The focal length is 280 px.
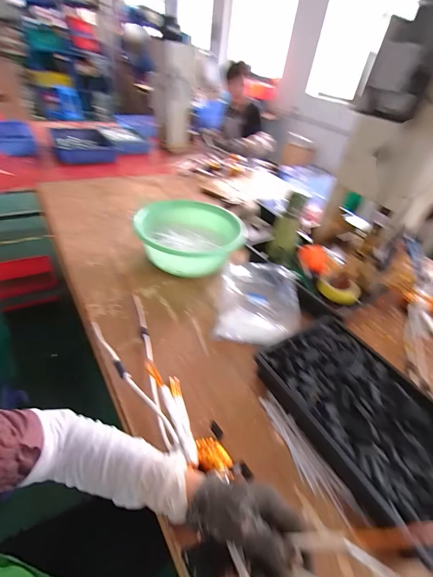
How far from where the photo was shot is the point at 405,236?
0.793 meters

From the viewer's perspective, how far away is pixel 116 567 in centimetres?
46.9

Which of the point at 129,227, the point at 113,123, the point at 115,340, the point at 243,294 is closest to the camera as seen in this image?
the point at 115,340

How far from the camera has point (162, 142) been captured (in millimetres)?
1707

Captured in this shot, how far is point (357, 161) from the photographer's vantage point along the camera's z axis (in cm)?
82.2

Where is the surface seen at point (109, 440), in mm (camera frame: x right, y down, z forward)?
(-142, 202, 365)

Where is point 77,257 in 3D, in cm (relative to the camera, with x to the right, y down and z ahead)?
(-40.1, -8.9, 79.5)

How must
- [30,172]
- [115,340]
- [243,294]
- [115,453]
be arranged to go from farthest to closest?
[30,172], [243,294], [115,340], [115,453]

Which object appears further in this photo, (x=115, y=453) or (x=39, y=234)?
(x=39, y=234)

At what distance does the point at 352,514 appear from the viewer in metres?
0.413

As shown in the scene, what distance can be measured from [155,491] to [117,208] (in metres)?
0.951

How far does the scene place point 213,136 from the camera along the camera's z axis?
1.948 m

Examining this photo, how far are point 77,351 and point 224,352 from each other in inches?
44.61

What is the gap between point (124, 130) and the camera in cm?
179.9

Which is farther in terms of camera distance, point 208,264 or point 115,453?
point 208,264

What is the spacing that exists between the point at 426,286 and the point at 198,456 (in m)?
0.903

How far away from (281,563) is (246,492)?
0.063 meters

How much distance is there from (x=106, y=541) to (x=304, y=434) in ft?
1.281

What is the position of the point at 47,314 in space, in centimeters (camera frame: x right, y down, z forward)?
(-91.2, 14.1, 148.3)

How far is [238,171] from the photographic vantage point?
1.540 meters

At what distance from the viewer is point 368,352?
1.941 ft

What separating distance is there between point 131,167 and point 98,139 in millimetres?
321

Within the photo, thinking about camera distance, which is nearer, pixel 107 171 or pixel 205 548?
pixel 205 548
